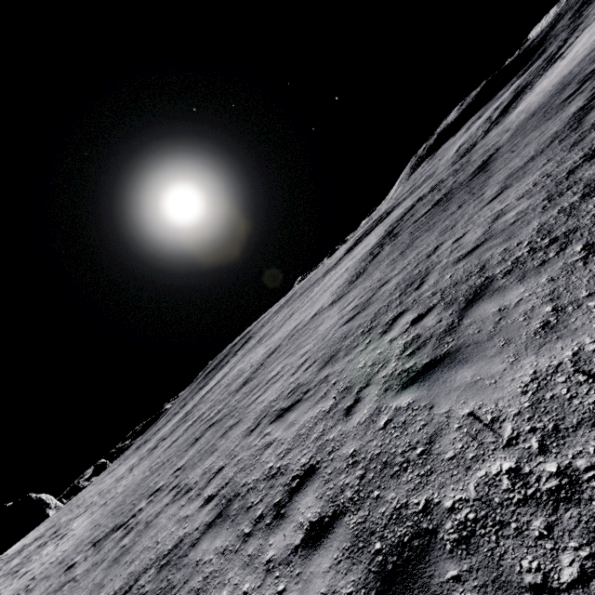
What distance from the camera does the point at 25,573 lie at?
1814cm

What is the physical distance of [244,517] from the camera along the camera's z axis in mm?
4594

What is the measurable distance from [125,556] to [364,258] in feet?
60.7

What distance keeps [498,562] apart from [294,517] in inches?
97.8

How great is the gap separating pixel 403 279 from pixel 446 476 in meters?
7.28

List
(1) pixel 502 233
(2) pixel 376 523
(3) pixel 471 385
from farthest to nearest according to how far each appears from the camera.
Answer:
(1) pixel 502 233, (3) pixel 471 385, (2) pixel 376 523

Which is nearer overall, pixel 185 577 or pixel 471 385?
pixel 471 385

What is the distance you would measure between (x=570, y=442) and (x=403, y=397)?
203 cm

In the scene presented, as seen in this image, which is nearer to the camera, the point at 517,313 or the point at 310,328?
the point at 517,313

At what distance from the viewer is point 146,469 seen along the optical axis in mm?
18625

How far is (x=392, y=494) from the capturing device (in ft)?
9.55

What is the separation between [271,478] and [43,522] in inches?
2855

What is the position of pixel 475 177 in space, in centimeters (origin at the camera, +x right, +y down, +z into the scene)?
(902, -610, 1507)

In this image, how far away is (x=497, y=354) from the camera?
345 cm

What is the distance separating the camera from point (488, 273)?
5.36m

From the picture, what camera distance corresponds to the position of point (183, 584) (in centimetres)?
433

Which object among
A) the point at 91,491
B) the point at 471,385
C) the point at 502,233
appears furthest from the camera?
the point at 91,491

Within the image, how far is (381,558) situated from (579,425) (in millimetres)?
1867

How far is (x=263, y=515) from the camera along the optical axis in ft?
13.9

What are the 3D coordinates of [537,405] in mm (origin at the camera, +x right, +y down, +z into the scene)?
(2070, 933, 2562)

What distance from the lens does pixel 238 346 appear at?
64.9 m

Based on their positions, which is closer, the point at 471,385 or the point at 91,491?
the point at 471,385

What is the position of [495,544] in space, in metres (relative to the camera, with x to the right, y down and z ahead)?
(1.32, 1.65, 1.99)
